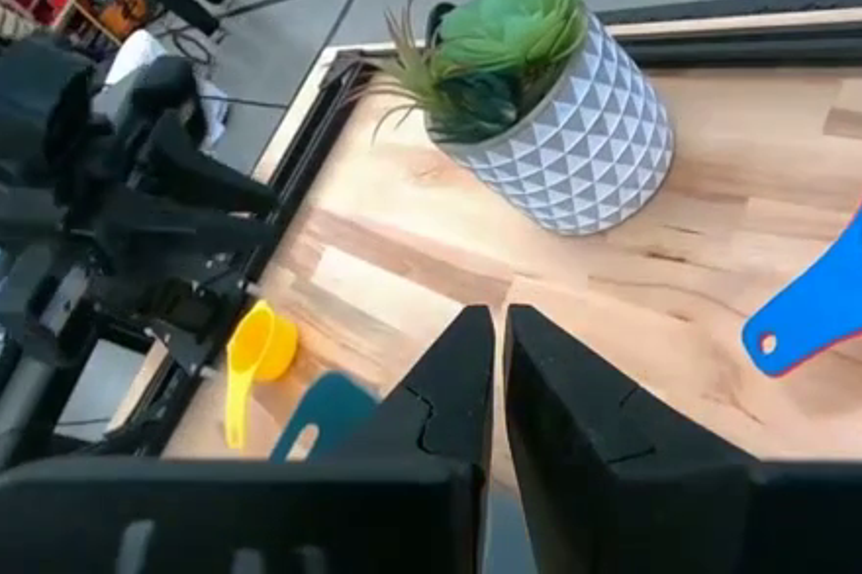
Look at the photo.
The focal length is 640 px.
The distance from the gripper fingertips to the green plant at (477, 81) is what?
28.0 cm

